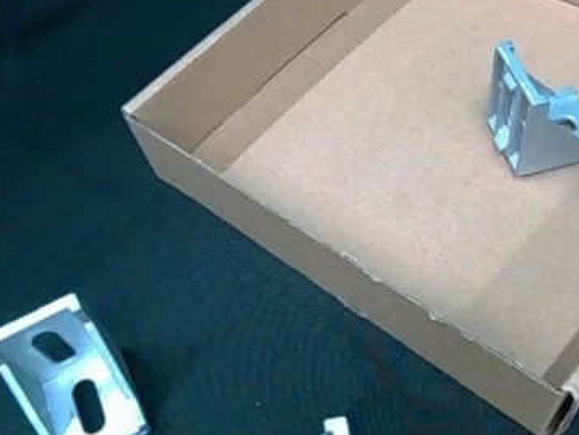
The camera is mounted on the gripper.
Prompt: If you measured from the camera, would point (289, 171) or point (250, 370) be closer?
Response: Point (250, 370)

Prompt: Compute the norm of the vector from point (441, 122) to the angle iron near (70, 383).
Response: Approx. 18.7cm

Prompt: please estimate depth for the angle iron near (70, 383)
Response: Approx. 22.9cm

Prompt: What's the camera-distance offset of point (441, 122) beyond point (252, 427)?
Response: Approx. 6.7cm

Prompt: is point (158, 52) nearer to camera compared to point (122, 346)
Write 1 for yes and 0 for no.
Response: 0

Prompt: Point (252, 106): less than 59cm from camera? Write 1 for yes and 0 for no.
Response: 1

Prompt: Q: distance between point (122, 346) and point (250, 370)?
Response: Approx. 5.3cm

